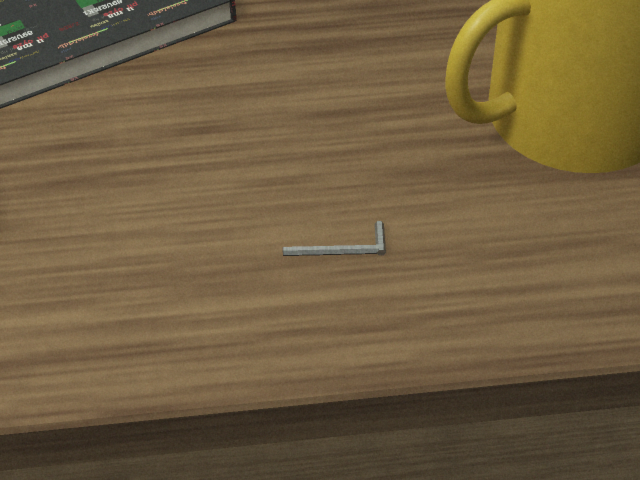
Seen from the camera, the mug at (557, 80) lies at a depth of 51.3 cm.
The estimated depth of the hex key at (343, 249) from the camera is 51.3 cm.
The distance between the lens and the spot at pixel (510, 135) is 55.6 cm.
